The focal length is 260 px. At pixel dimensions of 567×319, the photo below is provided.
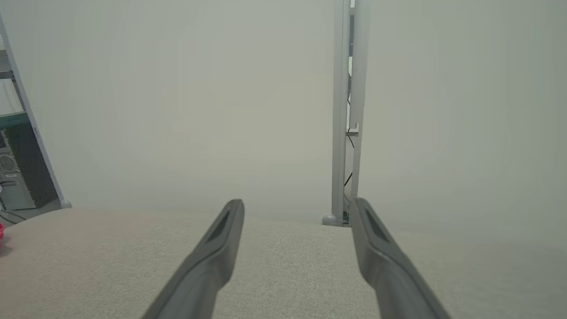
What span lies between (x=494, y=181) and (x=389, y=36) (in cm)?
42.7

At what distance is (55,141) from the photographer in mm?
891

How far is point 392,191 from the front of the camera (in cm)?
68.7

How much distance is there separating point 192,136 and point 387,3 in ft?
1.924

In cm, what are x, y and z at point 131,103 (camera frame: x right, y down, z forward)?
(-44.2, -16.1, 78.7)

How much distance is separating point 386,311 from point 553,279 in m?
0.406

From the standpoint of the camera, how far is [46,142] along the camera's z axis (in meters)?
0.900

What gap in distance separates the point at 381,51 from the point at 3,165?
71.52 inches

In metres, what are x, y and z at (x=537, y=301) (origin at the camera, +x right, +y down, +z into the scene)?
(0.290, 0.161, 0.265)

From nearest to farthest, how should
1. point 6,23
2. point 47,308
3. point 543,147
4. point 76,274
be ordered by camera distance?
1. point 47,308
2. point 76,274
3. point 543,147
4. point 6,23

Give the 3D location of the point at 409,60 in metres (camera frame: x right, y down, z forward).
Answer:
(0.281, -0.220, 0.597)

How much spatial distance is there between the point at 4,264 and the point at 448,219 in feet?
2.968

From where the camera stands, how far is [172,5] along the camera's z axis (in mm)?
685

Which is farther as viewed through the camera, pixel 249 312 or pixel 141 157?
pixel 141 157

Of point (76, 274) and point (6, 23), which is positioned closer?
point (76, 274)

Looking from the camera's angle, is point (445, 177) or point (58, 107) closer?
point (445, 177)

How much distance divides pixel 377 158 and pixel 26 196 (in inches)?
69.81

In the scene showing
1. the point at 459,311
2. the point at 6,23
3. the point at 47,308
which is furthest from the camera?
the point at 6,23

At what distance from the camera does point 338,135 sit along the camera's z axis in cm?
68.4

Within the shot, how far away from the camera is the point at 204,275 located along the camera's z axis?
0.069m

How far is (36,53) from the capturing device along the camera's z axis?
809 millimetres

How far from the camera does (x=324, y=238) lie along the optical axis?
0.408 m

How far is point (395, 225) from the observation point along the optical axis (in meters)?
0.710
